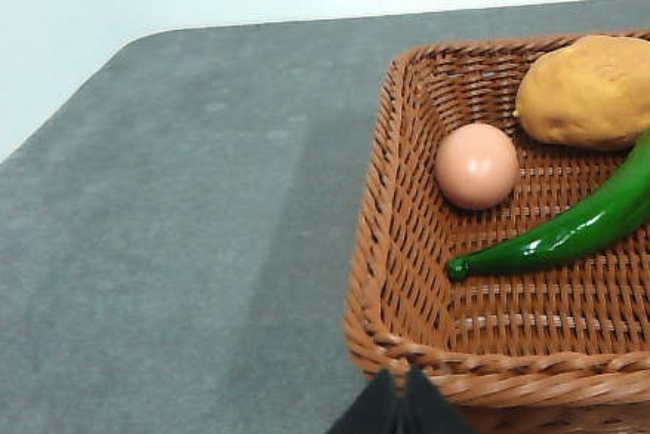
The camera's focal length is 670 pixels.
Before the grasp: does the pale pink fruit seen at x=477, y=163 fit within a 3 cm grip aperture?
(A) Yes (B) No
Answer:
(B) No
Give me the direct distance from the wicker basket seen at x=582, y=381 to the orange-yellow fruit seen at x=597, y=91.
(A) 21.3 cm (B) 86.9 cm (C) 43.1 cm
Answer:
(A) 21.3 cm
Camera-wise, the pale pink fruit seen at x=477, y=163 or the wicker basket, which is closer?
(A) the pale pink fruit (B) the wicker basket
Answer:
(B) the wicker basket
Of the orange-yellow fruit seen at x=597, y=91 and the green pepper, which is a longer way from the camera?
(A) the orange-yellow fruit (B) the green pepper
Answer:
(A) the orange-yellow fruit
